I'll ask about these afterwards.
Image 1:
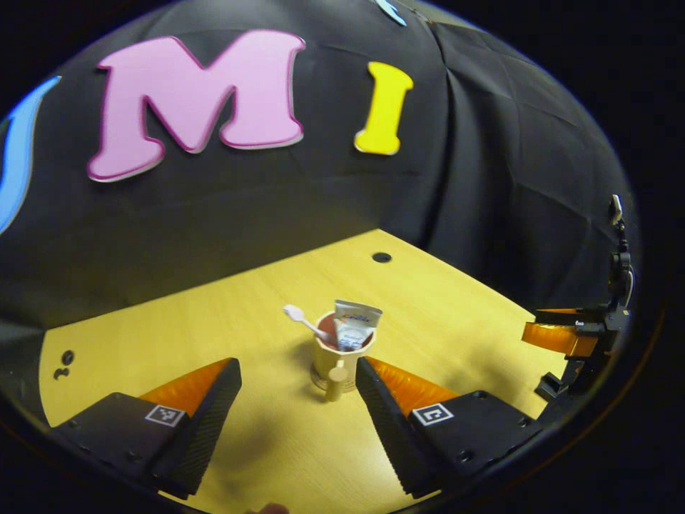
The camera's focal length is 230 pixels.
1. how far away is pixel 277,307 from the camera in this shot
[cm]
43.3
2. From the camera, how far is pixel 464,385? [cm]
31.5
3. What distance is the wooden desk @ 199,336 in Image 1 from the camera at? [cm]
33.5
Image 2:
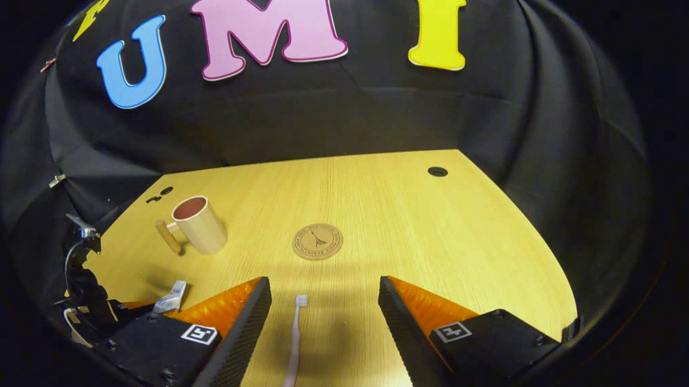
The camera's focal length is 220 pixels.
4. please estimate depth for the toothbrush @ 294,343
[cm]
21.0
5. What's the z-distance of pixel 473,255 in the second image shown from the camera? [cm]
30.7
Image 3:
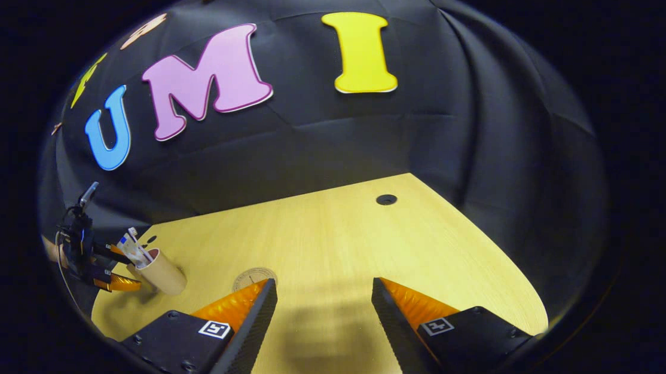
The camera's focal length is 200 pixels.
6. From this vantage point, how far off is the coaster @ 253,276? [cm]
28.2
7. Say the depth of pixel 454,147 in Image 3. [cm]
49.6
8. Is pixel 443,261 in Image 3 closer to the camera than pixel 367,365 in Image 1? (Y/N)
N
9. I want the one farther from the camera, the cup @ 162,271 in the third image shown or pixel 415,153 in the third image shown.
pixel 415,153 in the third image shown
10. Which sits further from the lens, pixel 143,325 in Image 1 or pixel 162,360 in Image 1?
pixel 143,325 in Image 1
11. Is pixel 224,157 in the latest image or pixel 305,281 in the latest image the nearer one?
pixel 305,281 in the latest image
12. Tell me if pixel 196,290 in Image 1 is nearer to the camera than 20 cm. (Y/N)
N
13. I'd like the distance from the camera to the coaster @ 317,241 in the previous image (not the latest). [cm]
36.6
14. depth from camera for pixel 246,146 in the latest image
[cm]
44.8
